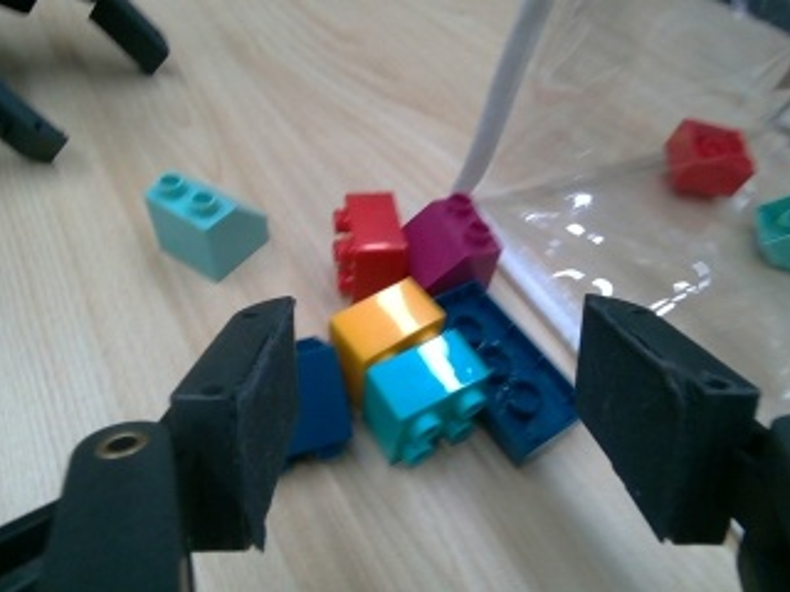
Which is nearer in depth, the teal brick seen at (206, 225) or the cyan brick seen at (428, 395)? The cyan brick.
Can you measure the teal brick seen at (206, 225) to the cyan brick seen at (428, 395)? About 100 mm.
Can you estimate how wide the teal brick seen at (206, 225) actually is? About 43 mm.
